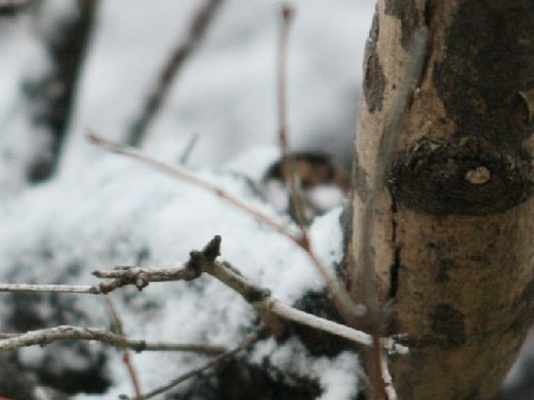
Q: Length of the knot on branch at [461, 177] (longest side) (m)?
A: It comes to about 0.04 m.
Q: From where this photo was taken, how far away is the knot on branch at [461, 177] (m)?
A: Close to 0.43 m.
